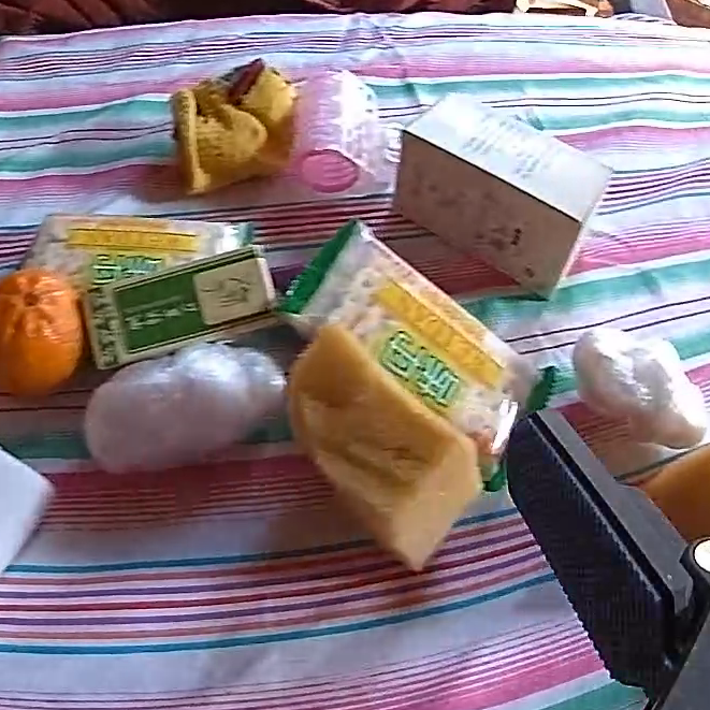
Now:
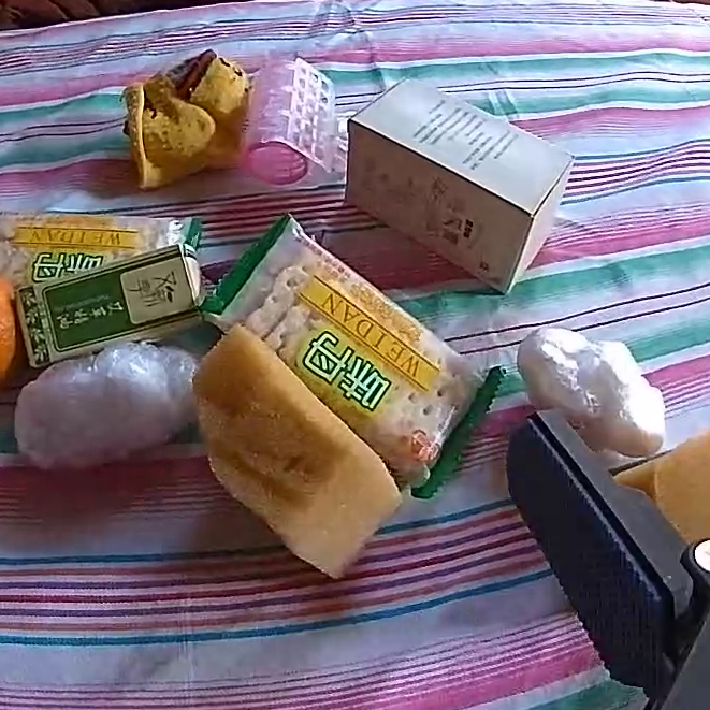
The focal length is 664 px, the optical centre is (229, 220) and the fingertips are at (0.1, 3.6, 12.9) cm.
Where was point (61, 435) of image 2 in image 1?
[138, 437]
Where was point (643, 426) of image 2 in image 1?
[689, 419]
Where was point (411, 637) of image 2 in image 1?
[490, 625]
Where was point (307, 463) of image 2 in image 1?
[414, 452]
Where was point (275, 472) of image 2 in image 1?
[383, 461]
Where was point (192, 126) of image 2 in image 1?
[245, 132]
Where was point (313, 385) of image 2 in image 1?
[397, 381]
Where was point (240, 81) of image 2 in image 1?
[288, 90]
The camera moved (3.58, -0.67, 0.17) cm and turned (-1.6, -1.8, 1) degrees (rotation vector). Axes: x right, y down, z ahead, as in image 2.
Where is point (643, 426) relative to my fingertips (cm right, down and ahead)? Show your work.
Same point in image 1: (689, 419)
Lens distortion: too large to triangulate
Estimated depth ≈ 19.6 cm
Right of the camera ≈ 14.9 cm
Down from the camera ≈ 7.4 cm
From the fingertips = (right, down, depth) − fingertips = (14.9, 7.4, 19.6) − (0.1, 3.6, 12.9) = (14.8, 3.8, 6.7) cm
Between the fingers? no
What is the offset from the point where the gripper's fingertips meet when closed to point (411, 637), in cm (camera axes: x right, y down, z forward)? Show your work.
Same point in image 1: (490, 625)
Lens distortion: too large to triangulate
Estimated depth ≈ 18.1 cm
Right of the camera ≈ 6.0 cm
Down from the camera ≈ 13.7 cm
From the fingertips = (right, down, depth) − fingertips = (6.0, 13.7, 18.1) − (0.1, 3.6, 12.9) = (5.9, 10.1, 5.2) cm
Between the fingers? no
